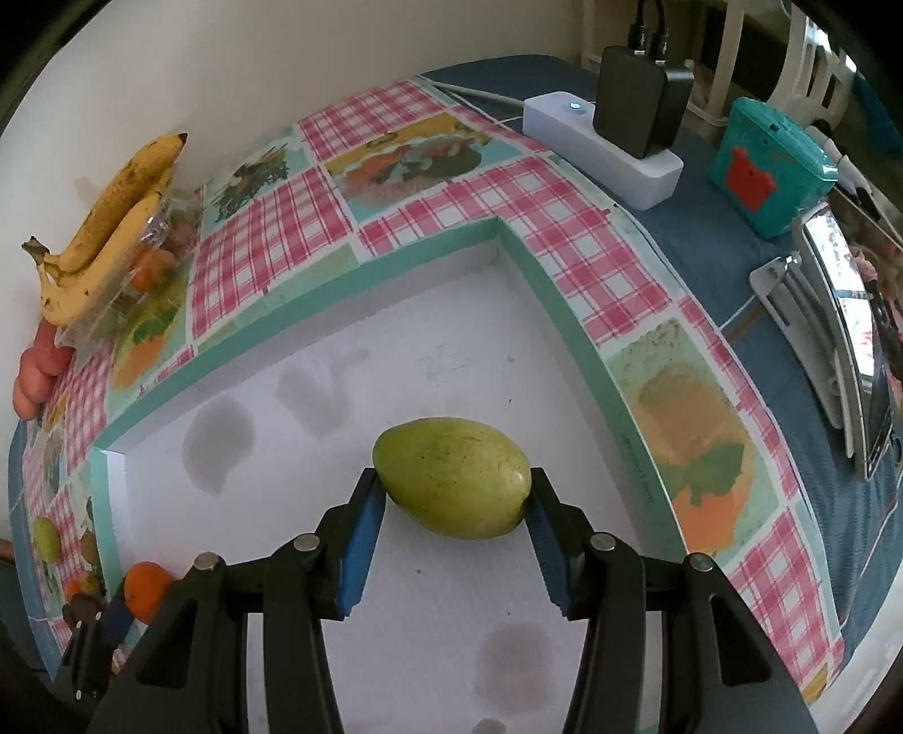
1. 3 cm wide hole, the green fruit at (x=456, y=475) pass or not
No.
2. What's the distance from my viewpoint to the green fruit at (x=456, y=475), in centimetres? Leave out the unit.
9.3
